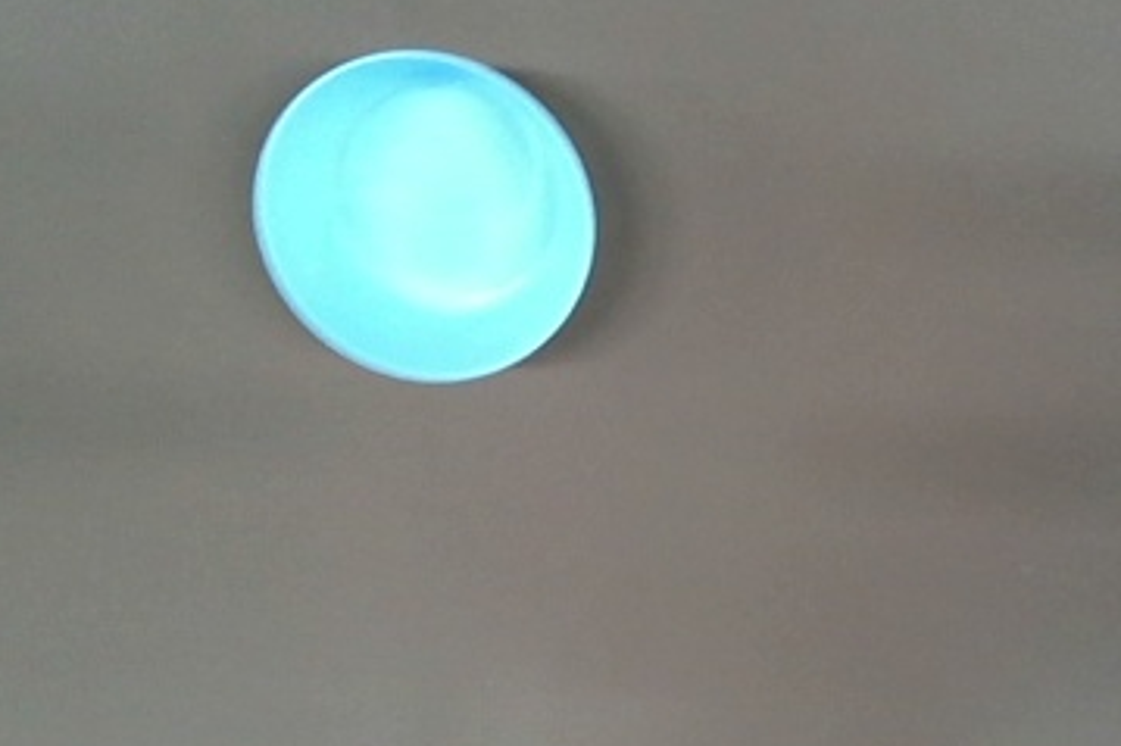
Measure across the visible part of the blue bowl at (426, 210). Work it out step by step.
Real size ≈ 12.3 cm
Edge pixels: (254, 216), (597, 216)
Size in pixels = 597 − 254 = 343 px
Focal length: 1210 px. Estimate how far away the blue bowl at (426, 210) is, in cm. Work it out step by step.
Distance = focal length × real size ÷ size in pixels = 1210 × 12.3 ÷ 343 = 43.4 cm
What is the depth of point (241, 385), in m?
0.511
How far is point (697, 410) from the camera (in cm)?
52.0
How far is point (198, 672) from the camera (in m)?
0.577
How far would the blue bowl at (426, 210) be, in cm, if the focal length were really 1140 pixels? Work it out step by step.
Distance = focal length × real size ÷ size in pixels = 1140 × 12.3 ÷ 343 = 40.9 cm
